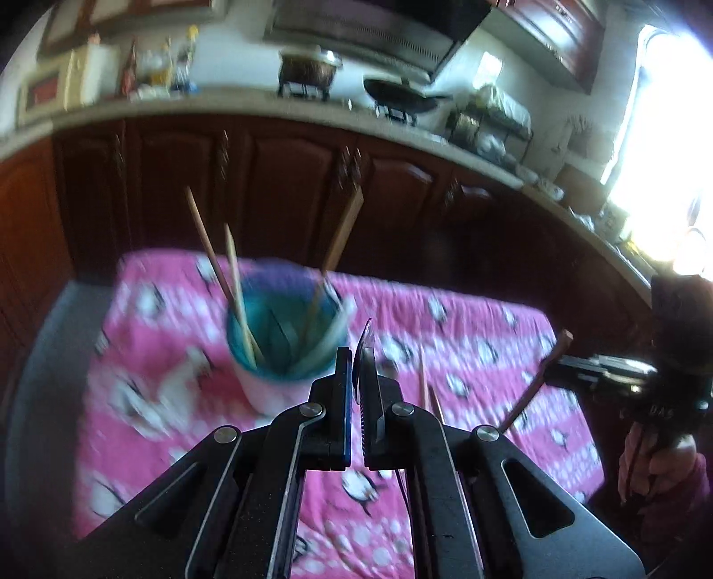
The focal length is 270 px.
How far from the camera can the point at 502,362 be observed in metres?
0.463

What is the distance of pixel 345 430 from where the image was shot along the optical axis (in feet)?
0.244

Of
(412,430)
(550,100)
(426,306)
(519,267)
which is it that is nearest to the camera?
(412,430)

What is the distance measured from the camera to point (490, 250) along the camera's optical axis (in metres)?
1.191

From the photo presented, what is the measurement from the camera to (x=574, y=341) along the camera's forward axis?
0.756 meters

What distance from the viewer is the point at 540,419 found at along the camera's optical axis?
36.9cm

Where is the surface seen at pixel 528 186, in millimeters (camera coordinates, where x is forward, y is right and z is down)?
(974, 779, -463)

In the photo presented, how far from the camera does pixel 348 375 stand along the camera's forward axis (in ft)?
0.331

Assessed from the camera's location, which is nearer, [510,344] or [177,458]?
[177,458]

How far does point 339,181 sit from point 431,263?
1.887 feet

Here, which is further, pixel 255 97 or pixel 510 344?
pixel 255 97

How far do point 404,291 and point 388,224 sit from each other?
634mm

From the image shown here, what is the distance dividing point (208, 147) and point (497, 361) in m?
0.955

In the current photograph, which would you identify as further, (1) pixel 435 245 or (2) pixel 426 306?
(1) pixel 435 245

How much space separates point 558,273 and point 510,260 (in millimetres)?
262

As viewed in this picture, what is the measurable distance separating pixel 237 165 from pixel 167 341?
66.4 cm

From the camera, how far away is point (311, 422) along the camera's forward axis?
0.243 ft

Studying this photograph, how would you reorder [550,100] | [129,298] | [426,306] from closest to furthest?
[129,298], [426,306], [550,100]

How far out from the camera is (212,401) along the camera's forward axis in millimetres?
274

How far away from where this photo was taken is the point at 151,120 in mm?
551

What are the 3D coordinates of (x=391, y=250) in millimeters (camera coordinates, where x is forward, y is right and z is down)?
(1120, 158, -170)

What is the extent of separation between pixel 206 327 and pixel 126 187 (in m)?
0.782

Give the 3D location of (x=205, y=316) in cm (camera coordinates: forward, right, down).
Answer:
(34.3, -20.5, 3.5)
